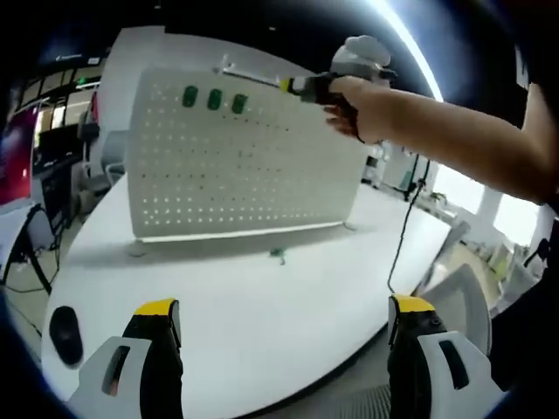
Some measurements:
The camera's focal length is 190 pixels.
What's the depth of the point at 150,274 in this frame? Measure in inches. approx. 10.5in
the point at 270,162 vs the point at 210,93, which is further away the point at 270,162
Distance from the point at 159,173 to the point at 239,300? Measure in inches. approx. 11.3in
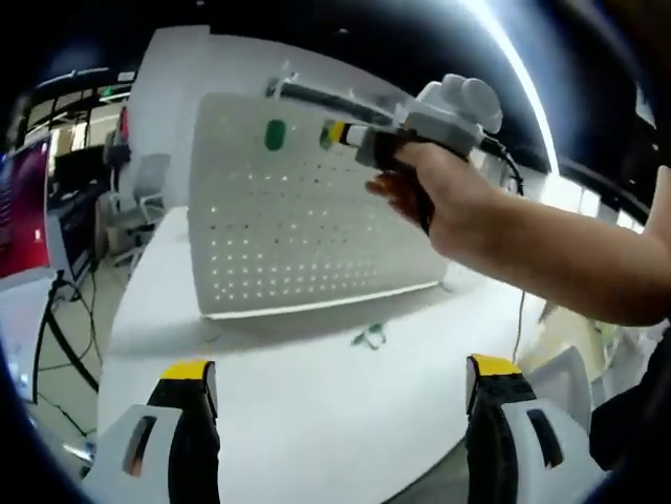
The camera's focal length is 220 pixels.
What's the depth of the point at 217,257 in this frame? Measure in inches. approx. 12.4in
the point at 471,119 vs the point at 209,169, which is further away the point at 209,169
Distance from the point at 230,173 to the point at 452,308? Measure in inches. approx. 24.5in
